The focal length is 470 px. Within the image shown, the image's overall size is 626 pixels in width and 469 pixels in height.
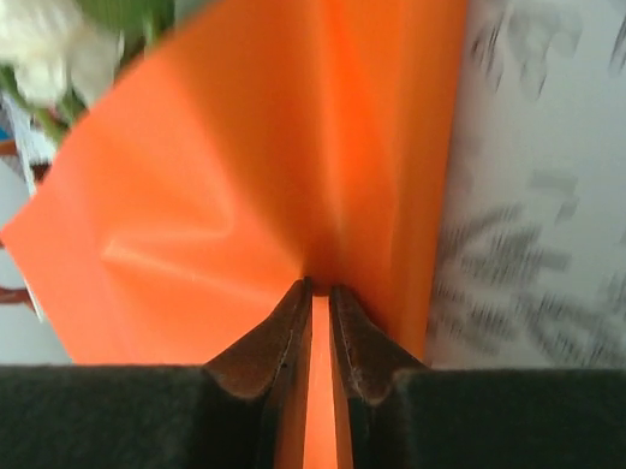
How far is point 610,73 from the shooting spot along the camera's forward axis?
0.081 metres

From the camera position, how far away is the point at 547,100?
91mm

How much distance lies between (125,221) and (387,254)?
113mm

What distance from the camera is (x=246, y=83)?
0.134 meters

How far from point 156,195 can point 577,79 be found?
13.5cm

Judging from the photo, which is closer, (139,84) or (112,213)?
(139,84)

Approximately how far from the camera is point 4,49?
0.147m

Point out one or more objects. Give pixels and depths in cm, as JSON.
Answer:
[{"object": "paper", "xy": [239, 161], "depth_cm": 14.3}, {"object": "flowers", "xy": [22, 17], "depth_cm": 13.6}]

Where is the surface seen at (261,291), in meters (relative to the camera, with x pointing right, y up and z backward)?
(-0.017, -0.019, -0.159)

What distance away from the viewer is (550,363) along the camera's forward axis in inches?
4.09

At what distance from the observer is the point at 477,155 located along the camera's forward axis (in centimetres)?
10.5

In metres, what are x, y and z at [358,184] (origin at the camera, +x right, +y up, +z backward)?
(0.012, 0.013, -0.124)

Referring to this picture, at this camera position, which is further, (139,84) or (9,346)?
(9,346)

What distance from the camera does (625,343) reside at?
90mm

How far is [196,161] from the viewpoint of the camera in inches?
5.98

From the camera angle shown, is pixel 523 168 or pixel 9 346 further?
pixel 9 346

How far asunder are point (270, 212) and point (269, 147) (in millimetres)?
20

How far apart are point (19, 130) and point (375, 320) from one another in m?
0.640
